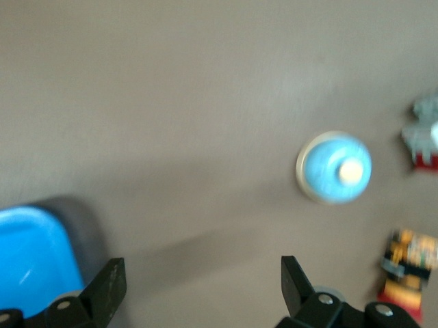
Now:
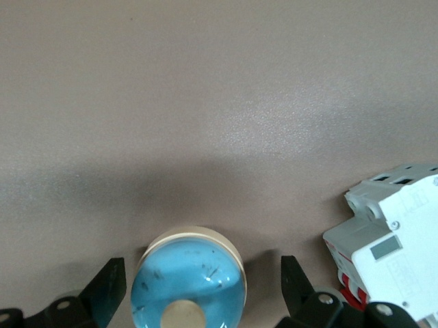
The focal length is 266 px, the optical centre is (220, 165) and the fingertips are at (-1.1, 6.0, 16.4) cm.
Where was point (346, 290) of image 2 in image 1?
[419, 164]
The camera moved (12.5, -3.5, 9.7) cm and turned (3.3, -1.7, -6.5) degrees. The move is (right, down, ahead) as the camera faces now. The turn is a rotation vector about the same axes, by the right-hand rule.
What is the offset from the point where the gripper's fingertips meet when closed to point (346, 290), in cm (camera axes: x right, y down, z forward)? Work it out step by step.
Same point in image 1: (419, 164)
Lens distortion: small
Corrected for the turn = (419, 164) rotated by (-3.3, 1.7, 6.5) degrees = (430, 203)
Shift in y = 203 - 290 = -87 px
Pixels from centre = 203 - 165 = 38 px
Depth = (focal length * move down - pixels from centre * move ahead) / shift = (266 * (-3.5) - 38 * 9.7) / (-87) = (-931 - 368.6) / (-87) = -1299.6 / (-87) = 14.9 cm
Right of the camera: about 7.2 cm
Down from the camera: about 7.1 cm
Offset = (right, down, depth) - fingertips = (7.2, 7.1, 14.9) - (-1.1, 6.0, 16.4) = (8.3, 1.1, -1.5) cm
Between the fingers? no
